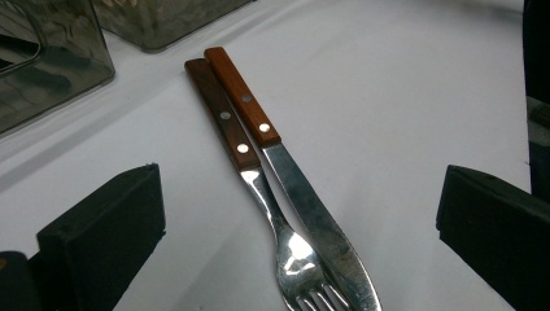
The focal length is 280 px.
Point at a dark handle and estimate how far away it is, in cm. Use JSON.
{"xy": [238, 145], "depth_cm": 15.1}
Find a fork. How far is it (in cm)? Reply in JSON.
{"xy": [310, 292], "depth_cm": 11.5}
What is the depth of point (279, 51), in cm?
23.3
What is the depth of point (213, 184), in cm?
14.5
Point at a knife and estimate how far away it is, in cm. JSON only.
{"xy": [336, 252], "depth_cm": 12.5}
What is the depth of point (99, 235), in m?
0.06
